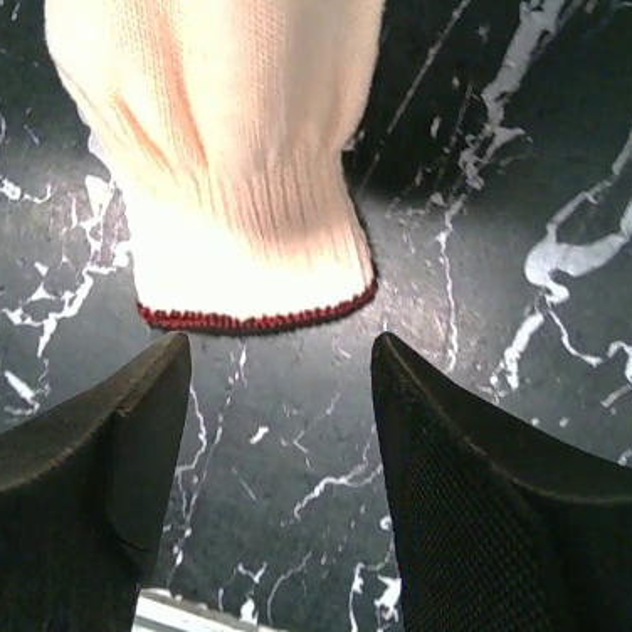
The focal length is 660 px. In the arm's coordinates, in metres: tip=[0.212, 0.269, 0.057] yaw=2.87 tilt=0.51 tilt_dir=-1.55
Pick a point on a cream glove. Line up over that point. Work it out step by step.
Cream glove: pixel (224, 71)
Where the gripper would land: (302, 288)
Gap right in the image ≈ -0.017 m
Gap up in the image ≈ 0.058 m
Image right, in the arm's axes = (cos(yaw), sin(yaw)) = (cos(2.87), sin(2.87)) = (-0.963, 0.268)
Image up, in the arm's axes = (-sin(yaw), cos(yaw)) = (-0.268, -0.963)
Move = gap right × image right + gap up × image up = -0.017 × (-0.963, 0.268) + 0.058 × (-0.268, -0.963) = (0.001, -0.060) m
Goal = tip + move = (0.212, 0.269) + (0.001, -0.060) = (0.213, 0.209) m
Length of the move = √(0.001² + (-0.060)²) = 0.060 m
Lined up before moving (within 0.02 m)? 0.060 ≥ 0.02, so no
